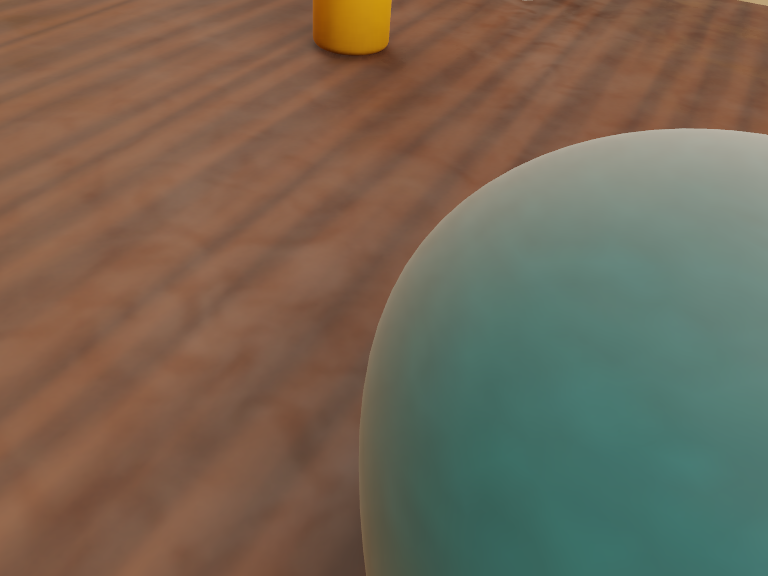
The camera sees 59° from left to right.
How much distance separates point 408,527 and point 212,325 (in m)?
0.158

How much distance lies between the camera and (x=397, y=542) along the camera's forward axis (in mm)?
113

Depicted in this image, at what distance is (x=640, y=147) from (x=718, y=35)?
1.574ft

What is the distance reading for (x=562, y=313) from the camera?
0.118m

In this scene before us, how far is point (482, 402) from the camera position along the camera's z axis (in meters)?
0.113

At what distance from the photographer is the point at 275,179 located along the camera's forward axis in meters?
0.335

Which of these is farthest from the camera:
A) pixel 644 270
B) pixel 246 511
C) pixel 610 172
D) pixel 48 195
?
pixel 48 195

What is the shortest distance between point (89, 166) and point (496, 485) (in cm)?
29.4

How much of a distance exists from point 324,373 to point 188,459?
0.178ft

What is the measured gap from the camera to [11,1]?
1.657 ft

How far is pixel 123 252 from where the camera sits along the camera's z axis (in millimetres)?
282

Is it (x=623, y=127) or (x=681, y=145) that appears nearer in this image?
(x=681, y=145)

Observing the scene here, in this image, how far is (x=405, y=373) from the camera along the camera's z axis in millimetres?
128

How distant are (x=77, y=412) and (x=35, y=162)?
6.69 inches

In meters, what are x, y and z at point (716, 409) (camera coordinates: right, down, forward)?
(0.050, 0.018, 0.101)

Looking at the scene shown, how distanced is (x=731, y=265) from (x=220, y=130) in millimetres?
304

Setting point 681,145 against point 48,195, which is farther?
point 48,195

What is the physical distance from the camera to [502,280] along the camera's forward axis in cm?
12.9

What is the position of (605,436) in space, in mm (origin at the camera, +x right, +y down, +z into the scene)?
(33, 22, 102)

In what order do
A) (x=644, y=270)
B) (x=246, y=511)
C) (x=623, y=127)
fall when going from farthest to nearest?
(x=623, y=127)
(x=246, y=511)
(x=644, y=270)

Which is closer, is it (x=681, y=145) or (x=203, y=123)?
(x=681, y=145)

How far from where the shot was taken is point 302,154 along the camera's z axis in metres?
0.356

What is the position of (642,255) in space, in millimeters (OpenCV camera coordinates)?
(47, -6, 124)
